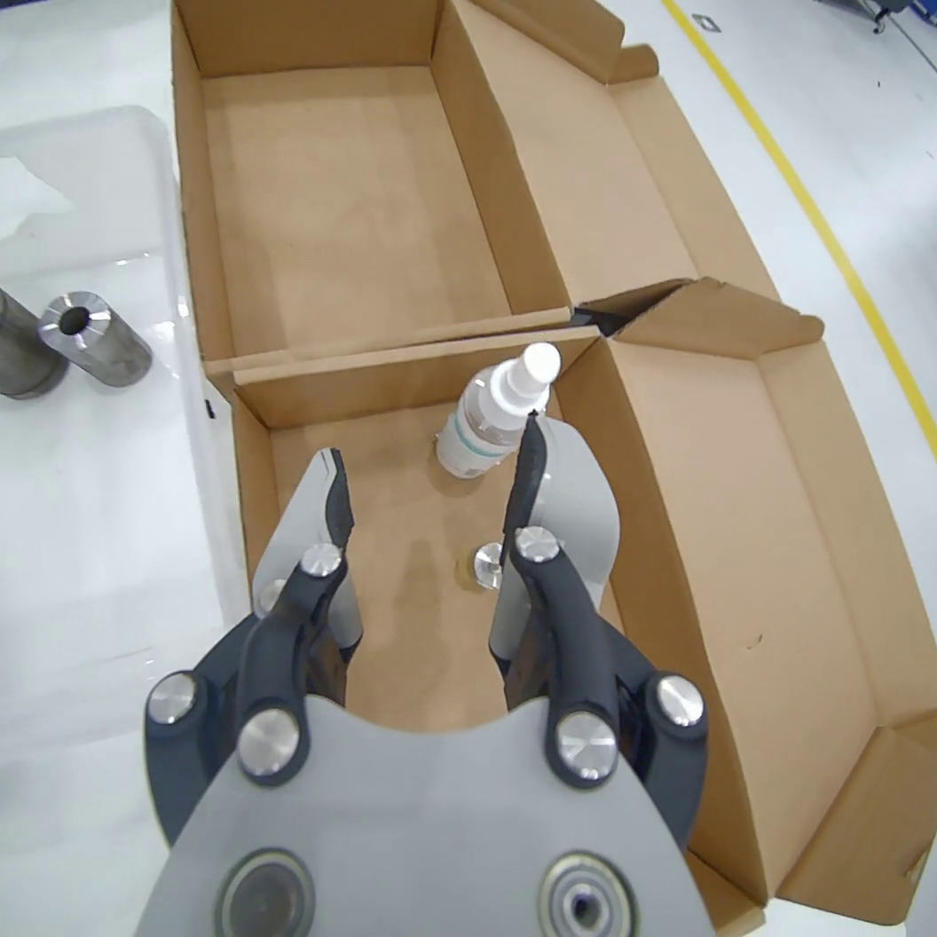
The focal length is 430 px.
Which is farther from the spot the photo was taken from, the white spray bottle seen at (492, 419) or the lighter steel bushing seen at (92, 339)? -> My answer is the lighter steel bushing.
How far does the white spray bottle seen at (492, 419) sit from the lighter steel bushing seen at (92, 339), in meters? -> About 0.224m, straight-line.
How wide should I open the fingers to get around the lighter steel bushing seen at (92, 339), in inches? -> Something like 1.5in.
